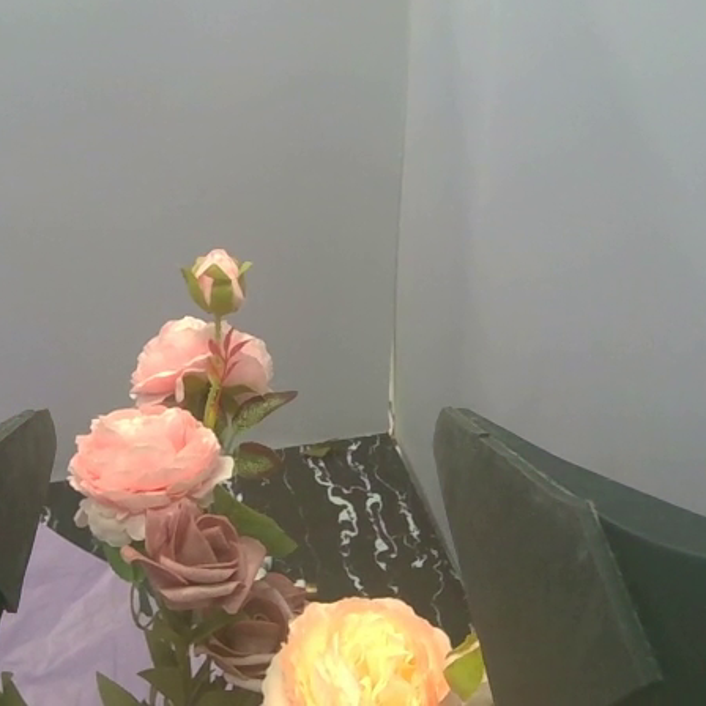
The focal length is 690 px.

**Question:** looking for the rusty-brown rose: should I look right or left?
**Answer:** left

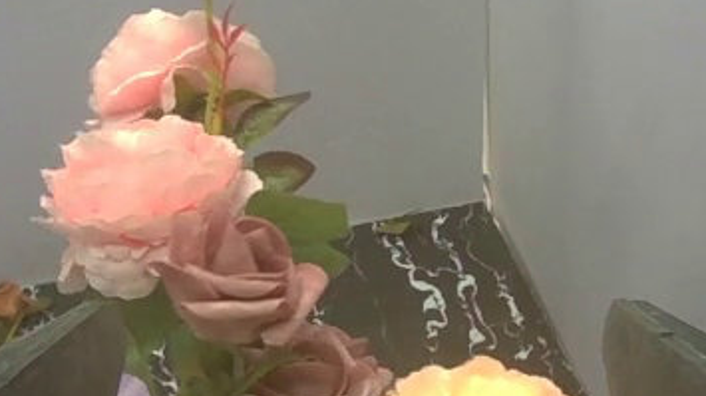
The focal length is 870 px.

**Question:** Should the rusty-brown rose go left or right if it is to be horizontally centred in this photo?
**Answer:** right

